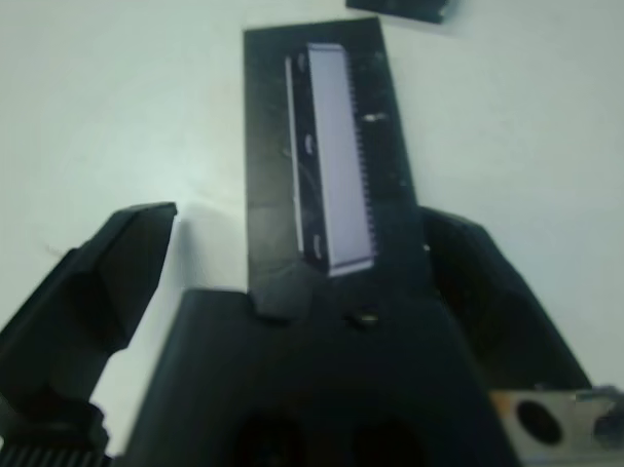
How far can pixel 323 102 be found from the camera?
109mm

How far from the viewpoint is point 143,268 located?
8.9cm

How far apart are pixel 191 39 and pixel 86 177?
0.287ft

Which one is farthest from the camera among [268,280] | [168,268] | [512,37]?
[512,37]

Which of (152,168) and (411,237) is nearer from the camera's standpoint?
(411,237)

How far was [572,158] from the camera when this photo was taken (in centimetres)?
13.1

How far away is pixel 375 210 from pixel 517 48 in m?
0.125

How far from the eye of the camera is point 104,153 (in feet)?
0.439

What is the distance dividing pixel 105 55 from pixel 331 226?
0.156 m

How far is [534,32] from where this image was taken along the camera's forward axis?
15.3cm

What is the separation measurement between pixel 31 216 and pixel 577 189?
0.230 meters

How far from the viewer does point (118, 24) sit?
0.160 m

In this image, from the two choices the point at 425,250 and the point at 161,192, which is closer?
the point at 425,250

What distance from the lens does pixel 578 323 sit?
111 millimetres

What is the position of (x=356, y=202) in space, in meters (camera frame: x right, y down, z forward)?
(0.014, -0.010, 0.098)

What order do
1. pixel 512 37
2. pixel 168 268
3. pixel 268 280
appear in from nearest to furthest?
pixel 268 280 < pixel 168 268 < pixel 512 37

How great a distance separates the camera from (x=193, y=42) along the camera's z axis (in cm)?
15.4

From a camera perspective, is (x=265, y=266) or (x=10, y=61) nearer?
(x=265, y=266)

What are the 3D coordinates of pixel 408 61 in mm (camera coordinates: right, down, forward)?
(46, -82, 148)

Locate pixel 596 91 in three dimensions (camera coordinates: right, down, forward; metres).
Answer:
(0.131, -0.065, 0.142)

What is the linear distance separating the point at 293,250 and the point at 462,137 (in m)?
0.094

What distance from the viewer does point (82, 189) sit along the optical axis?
0.128 metres

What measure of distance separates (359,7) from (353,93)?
3.18 inches
